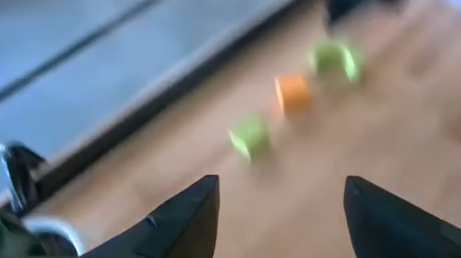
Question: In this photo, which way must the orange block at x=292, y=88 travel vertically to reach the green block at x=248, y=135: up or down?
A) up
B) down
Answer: B) down

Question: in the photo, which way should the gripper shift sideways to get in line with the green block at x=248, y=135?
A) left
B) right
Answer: A) left

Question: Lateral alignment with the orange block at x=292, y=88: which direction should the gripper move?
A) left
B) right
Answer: B) right

